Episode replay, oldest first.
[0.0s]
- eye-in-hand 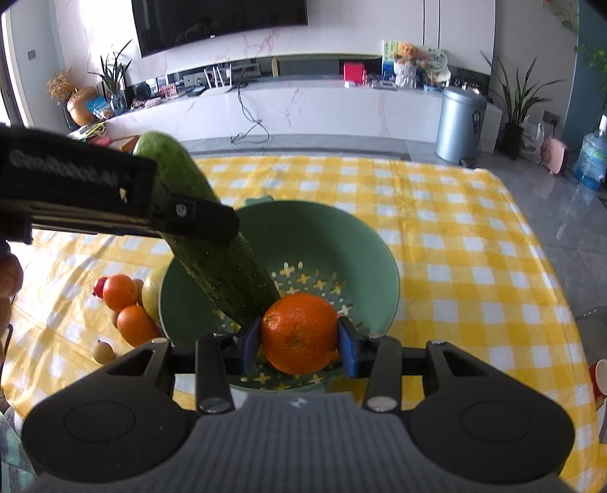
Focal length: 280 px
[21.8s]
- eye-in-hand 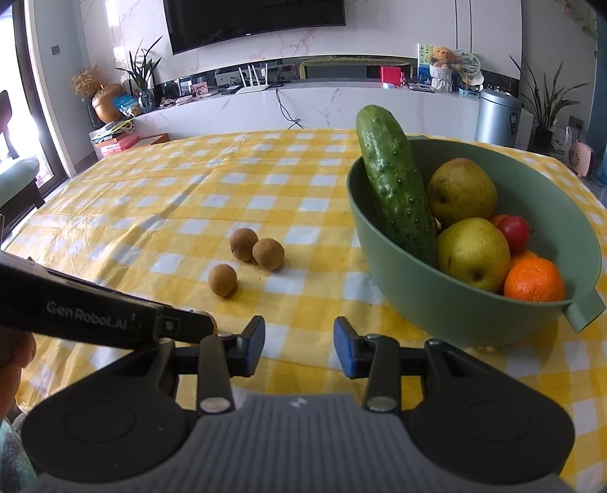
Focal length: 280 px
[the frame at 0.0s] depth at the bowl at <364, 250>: 26.4 centimetres
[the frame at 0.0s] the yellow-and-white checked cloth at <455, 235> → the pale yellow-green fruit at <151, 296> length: 38.2 centimetres
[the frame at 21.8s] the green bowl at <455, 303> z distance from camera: 11.6 centimetres
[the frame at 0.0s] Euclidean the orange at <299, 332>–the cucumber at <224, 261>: 5.7 centimetres
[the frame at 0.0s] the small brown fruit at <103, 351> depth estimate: 24.0 centimetres
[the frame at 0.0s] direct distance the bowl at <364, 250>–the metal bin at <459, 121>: 136.1 centimetres
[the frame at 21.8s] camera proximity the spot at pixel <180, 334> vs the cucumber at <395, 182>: The spot at pixel <180, 334>
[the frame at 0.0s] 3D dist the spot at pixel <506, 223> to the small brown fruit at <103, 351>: 57.7 centimetres
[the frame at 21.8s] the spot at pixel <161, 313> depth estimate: 12.1 centimetres
